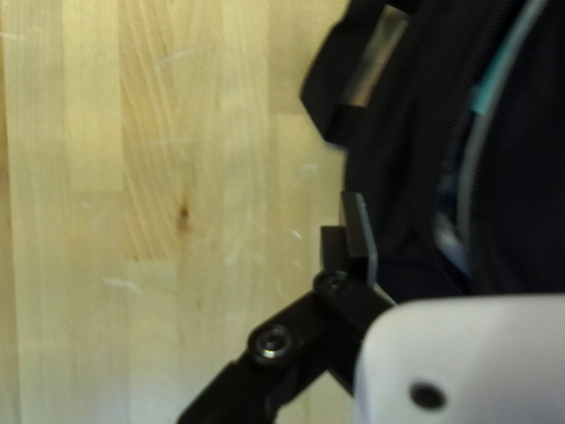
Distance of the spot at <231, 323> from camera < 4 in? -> No.
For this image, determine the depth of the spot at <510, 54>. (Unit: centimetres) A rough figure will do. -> About 20 cm.
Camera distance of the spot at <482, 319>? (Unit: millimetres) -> About 75 mm.
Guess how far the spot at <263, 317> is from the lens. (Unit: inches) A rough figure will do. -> About 11 in.
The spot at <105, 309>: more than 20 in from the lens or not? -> No.
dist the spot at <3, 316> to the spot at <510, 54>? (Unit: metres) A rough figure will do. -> About 0.30 m.
